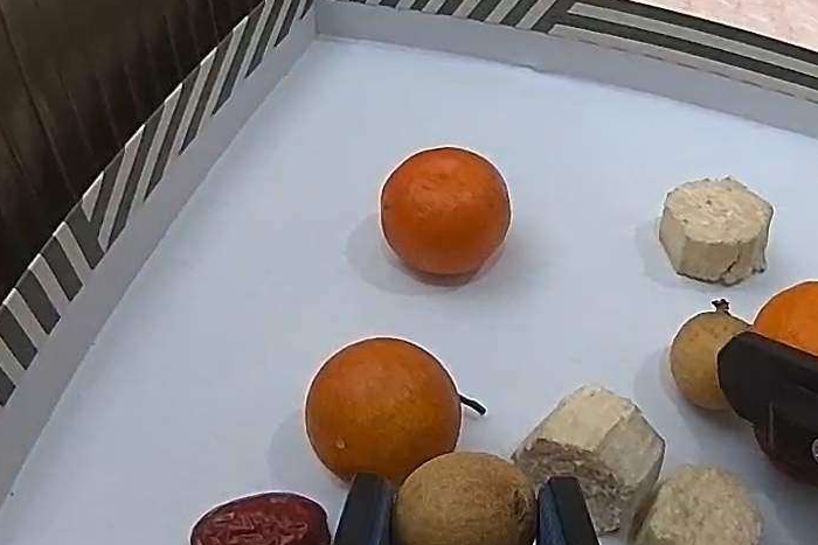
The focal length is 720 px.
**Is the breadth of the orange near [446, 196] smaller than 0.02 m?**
No.

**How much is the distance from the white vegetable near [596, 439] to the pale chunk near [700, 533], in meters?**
Roughly 0.030 m.

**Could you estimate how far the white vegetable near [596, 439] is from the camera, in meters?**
Roughly 0.134 m.

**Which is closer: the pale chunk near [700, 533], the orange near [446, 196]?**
The pale chunk.

